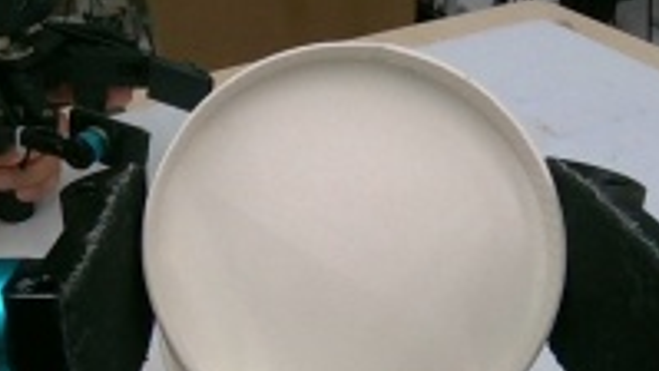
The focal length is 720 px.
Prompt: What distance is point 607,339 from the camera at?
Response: 90 millimeters

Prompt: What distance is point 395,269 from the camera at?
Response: 96 millimeters

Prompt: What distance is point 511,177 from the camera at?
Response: 100 millimeters

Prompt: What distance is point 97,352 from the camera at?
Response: 80 millimeters

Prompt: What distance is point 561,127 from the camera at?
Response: 487 millimeters

